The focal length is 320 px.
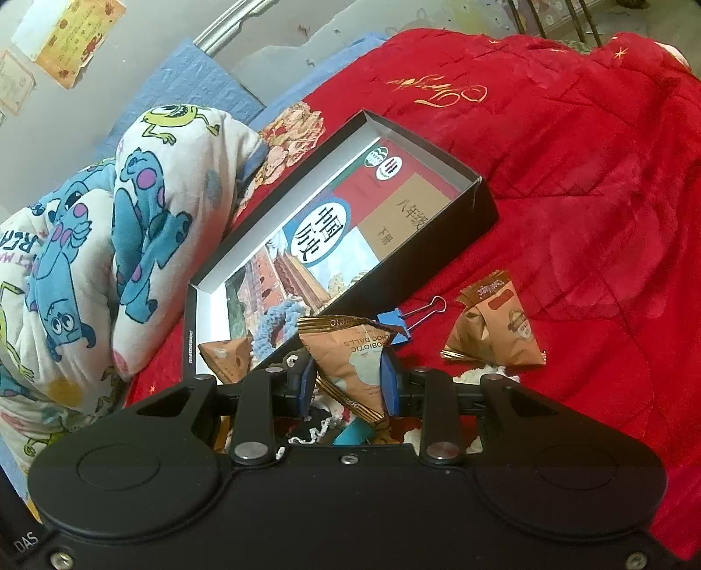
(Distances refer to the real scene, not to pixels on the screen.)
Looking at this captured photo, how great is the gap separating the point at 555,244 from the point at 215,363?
278 mm

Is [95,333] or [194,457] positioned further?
[95,333]

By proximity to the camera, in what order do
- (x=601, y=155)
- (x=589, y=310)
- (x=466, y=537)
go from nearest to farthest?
(x=466, y=537) → (x=589, y=310) → (x=601, y=155)

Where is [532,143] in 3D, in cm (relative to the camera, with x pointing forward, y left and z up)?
(19.8, -13.4, 9.7)

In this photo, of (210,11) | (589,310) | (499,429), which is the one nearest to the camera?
(499,429)

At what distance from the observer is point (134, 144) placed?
422mm

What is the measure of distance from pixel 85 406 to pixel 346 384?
641 millimetres

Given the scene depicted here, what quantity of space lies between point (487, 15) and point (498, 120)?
49.12 inches

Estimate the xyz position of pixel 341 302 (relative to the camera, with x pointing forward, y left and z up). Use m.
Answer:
(0.211, 0.005, -0.017)

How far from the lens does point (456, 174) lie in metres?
0.224

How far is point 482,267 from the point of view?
0.201m

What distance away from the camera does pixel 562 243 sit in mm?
167

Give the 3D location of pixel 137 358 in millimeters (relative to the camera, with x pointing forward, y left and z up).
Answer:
(460, 359, -139)

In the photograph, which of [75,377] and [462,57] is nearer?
[462,57]

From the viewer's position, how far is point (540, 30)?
860 mm

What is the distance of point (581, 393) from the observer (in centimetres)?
12.2

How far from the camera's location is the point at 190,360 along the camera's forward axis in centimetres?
32.4

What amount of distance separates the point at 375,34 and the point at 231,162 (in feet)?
1.929

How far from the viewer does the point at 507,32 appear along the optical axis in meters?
0.983

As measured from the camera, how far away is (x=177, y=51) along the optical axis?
802 mm

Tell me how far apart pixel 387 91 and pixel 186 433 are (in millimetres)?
467

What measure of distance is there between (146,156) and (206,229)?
0.158 metres

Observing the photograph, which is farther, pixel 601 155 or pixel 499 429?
pixel 601 155
